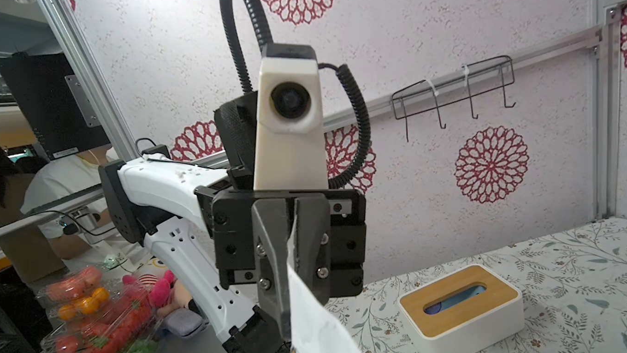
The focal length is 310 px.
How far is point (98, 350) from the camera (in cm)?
64.4
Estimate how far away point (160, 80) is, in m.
0.67
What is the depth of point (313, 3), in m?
0.62
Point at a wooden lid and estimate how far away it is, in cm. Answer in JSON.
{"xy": [471, 277], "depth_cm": 56.8}
